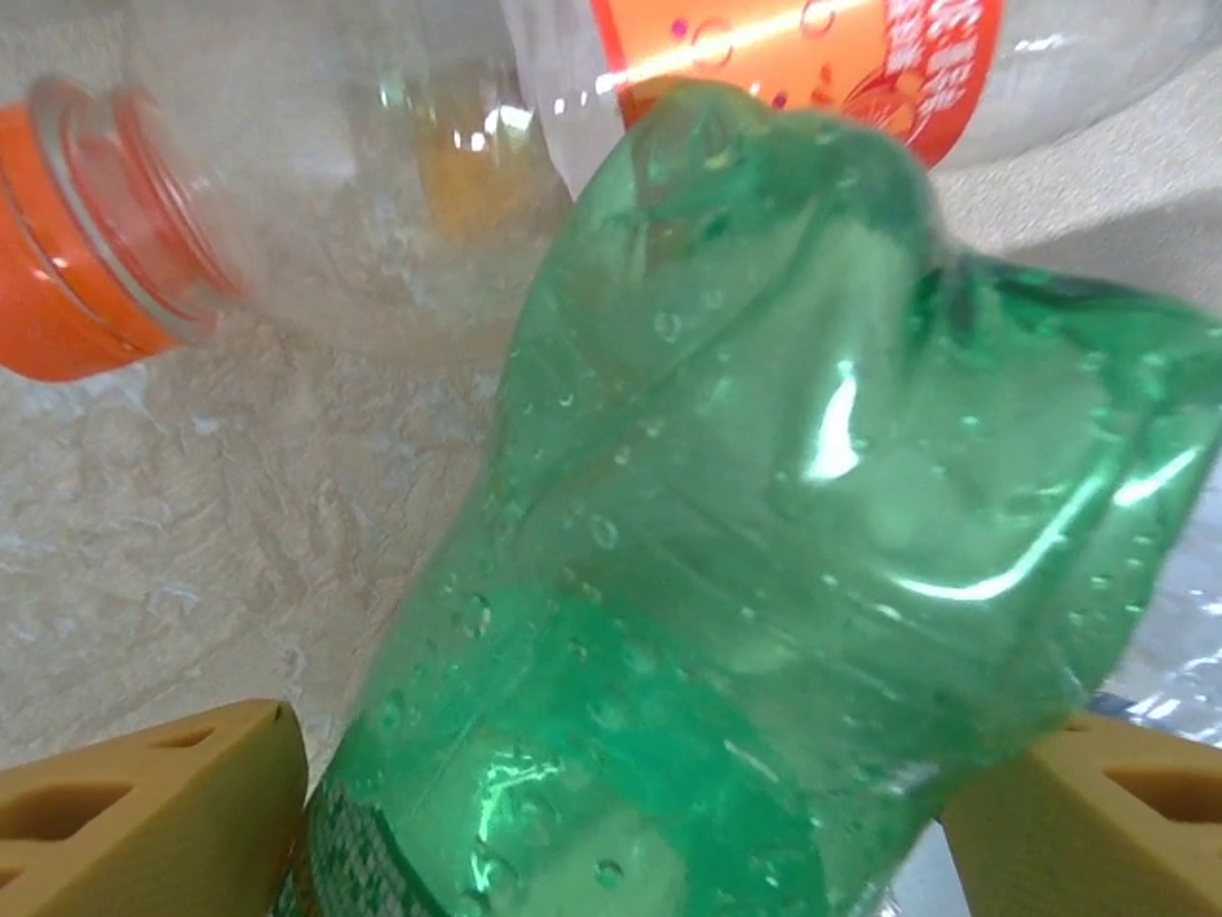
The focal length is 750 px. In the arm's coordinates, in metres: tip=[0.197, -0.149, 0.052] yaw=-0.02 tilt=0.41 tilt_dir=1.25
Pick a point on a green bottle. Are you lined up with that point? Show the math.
Green bottle: at (766, 574)
Spot straight below the gripper: (609, 725)
Offset right in the image ≈ 0.007 m
Offset up in the image ≈ 0.027 m
Image right, in the arm's axes = (cos(yaw), sin(yaw)) = (cos(-0.02), sin(-0.02)) = (1.000, -0.020)
Image up, in the arm's axes = (-sin(yaw), cos(yaw)) = (0.020, 1.000)
Move = offset right × image right + offset up × image up = 0.007 × (1.000, -0.020) + 0.027 × (0.020, 1.000) = (0.008, 0.027) m
New position = tip + move = (0.197, -0.149) + (0.008, 0.027) = (0.205, -0.122) m
Distance to move = √(0.008² + 0.027²) = 0.028 m
Lined up (within 0.02 m)? 0.028 ≥ 0.02, so no
